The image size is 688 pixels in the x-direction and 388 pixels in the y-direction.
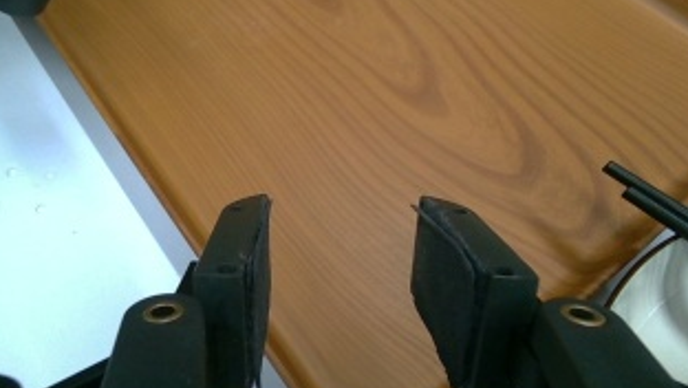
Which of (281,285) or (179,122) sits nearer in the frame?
(281,285)

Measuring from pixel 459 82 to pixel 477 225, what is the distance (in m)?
0.143

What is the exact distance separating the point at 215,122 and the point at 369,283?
0.091m

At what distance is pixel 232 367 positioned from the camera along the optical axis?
7.3 cm

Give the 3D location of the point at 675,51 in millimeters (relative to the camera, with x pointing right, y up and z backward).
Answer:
(156, 67, -244)

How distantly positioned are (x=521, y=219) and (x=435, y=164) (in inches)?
1.51

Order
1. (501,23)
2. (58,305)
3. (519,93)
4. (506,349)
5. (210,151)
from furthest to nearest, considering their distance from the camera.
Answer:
1. (501,23)
2. (519,93)
3. (210,151)
4. (58,305)
5. (506,349)

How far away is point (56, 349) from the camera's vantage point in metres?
0.146

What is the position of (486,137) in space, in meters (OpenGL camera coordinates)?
(0.058, 0.023, -0.206)

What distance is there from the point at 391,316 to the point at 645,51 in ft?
0.604

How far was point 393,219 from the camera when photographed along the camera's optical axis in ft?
0.597

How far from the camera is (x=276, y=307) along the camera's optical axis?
15.9 cm

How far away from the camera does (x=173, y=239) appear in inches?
6.72

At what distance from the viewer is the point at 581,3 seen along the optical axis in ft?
0.843

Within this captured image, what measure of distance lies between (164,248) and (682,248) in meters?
0.171

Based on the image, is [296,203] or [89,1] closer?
[296,203]

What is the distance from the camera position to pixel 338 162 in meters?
0.192

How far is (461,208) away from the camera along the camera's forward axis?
0.323 feet

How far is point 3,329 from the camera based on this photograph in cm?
14.7

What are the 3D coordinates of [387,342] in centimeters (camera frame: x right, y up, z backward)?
(1.4, -4.9, -15.8)

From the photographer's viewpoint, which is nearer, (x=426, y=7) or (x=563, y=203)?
(x=563, y=203)

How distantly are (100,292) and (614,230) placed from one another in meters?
0.189

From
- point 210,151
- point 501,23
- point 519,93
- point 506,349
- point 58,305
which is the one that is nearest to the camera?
point 506,349
